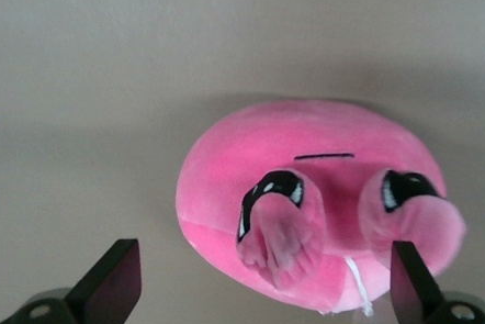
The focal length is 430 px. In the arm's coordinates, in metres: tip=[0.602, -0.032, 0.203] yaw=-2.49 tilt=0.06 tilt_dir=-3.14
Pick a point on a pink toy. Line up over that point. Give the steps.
Pink toy: pixel (300, 190)
Spot straight below the gripper: (266, 238)
Offset right in the picture ≈ 0.016 m
Offset up in the picture ≈ 0.016 m
Picture right, in the arm's axes = (cos(yaw), sin(yaw)) = (cos(-2.49), sin(-2.49)) = (-0.795, -0.606)
Picture up, in the arm's axes = (-sin(yaw), cos(yaw)) = (0.606, -0.795)
Move = offset right · picture right + offset up · picture up = 0.016 · (-0.795, -0.606) + 0.016 · (0.606, -0.795) = (-0.003, -0.022) m
New position = tip + move = (0.602, -0.032) + (-0.003, -0.022) = (0.599, -0.054) m
Length of the move = √((-0.003)² + (-0.022)²) = 0.022 m
Lined up before the move (within 0.02 m)? 0.022 ≥ 0.02, so no
